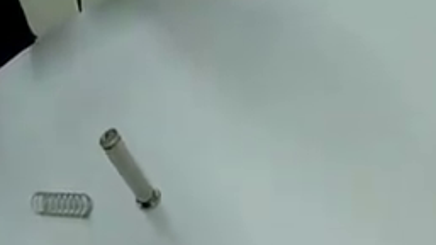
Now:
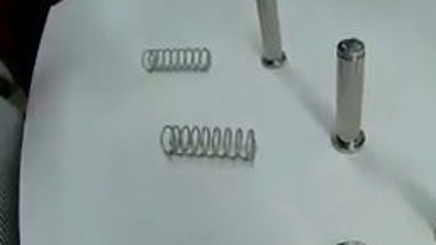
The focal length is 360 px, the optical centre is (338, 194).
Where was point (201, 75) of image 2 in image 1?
[84, 223]
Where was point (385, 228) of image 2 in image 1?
out of view
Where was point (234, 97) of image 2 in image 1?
out of view
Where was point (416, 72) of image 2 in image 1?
[297, 195]
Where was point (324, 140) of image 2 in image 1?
out of view
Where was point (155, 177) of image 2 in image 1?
out of view
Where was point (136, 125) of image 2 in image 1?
out of view
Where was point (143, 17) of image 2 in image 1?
[37, 127]
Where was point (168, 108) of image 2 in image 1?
out of view
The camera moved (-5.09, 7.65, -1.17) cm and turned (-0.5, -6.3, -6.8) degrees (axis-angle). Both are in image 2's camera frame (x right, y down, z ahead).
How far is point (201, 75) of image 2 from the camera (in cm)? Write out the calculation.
In image 1: (84, 223)
Lens distortion: too large to triangulate
Depth by eye ≈ 22.1 cm
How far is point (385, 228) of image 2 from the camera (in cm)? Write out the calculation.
In image 1: out of view, so can't triangulate
Depth by eye ≈ 15.7 cm
